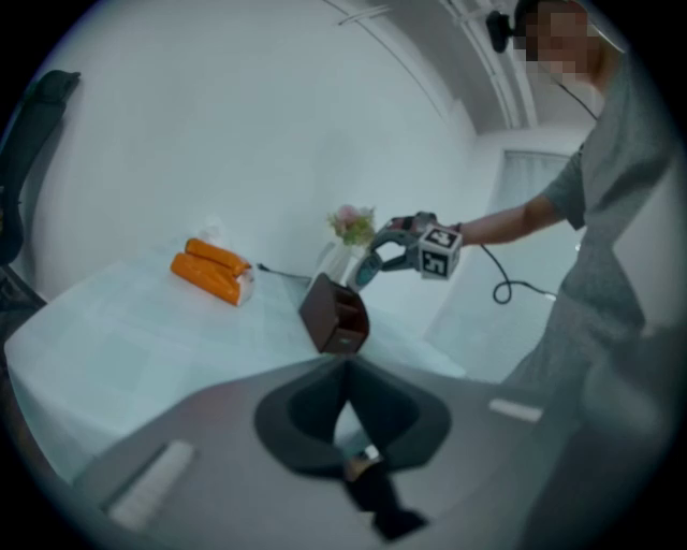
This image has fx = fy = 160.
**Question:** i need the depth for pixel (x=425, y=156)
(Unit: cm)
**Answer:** 77.3 centimeters

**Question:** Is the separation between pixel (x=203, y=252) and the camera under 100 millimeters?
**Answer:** No

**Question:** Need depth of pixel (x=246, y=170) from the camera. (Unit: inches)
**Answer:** 18.1 inches

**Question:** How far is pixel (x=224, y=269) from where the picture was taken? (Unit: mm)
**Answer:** 256 millimeters

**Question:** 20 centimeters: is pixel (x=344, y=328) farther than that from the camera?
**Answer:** Yes

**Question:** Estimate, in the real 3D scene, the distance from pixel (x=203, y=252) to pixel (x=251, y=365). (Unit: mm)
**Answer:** 231 millimeters

